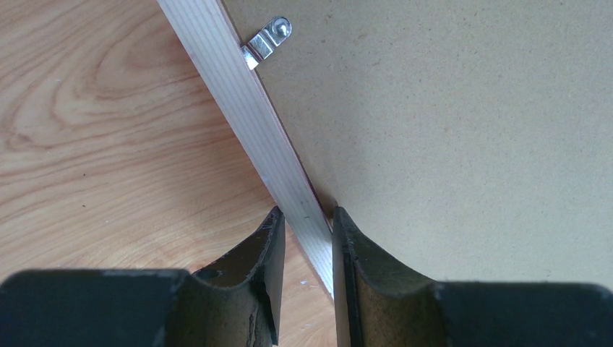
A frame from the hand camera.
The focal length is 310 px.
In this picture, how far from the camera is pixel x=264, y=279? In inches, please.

approximately 2.8 inches

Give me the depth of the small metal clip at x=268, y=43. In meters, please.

approximately 0.110 meters

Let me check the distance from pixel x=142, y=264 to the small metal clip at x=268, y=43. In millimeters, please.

approximately 123 millimeters

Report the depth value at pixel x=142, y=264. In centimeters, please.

approximately 15.5 centimeters

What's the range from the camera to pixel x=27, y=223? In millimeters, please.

approximately 133 millimeters

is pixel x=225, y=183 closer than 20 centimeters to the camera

yes

